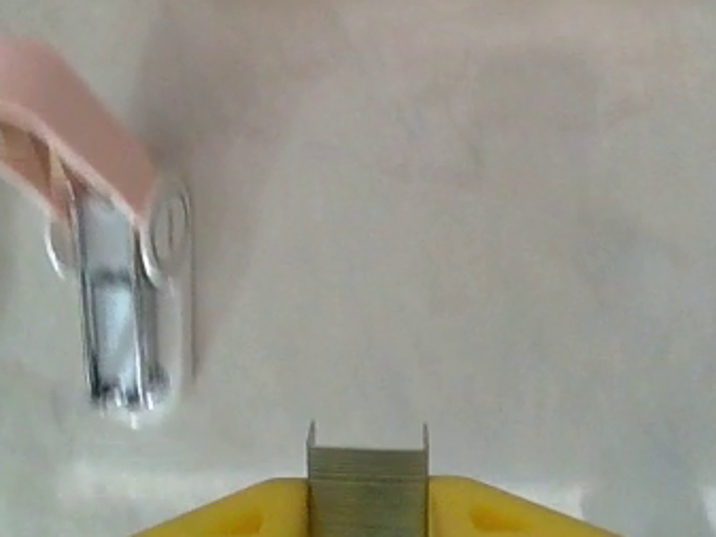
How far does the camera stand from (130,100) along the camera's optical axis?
21.1 cm

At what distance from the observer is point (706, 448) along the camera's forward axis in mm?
201

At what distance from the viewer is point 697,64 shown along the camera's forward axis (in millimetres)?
183

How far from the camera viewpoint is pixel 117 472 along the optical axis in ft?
0.772

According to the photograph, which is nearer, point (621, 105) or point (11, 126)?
point (11, 126)

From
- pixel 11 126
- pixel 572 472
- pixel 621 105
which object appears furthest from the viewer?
pixel 572 472

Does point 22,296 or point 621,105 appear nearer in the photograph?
point 621,105

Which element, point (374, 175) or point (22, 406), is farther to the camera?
point (22, 406)

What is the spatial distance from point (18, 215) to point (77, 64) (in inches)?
1.77

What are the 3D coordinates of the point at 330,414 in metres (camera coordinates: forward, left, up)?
(0.219, 0.007, -0.037)

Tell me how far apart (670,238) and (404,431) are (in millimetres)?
80

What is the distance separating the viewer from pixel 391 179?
20.2 centimetres

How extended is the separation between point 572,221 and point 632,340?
32mm

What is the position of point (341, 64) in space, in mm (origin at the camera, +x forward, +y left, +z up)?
(199, 4, 49)

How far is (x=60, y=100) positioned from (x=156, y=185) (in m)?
0.043

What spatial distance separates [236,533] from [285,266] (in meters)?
0.135

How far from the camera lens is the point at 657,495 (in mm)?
206

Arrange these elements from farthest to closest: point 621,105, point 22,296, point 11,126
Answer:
point 22,296, point 621,105, point 11,126

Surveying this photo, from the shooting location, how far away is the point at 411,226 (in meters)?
0.204

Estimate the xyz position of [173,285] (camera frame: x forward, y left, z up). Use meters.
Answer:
(0.209, 0.046, -0.004)

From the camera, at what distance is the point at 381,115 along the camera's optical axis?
0.199 m

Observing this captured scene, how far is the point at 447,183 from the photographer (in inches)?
7.87

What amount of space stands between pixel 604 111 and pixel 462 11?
40mm
